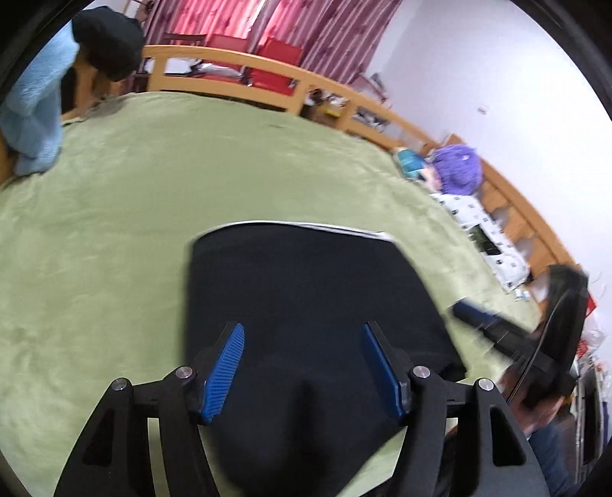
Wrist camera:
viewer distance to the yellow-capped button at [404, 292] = not in frame
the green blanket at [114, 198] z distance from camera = 285mm
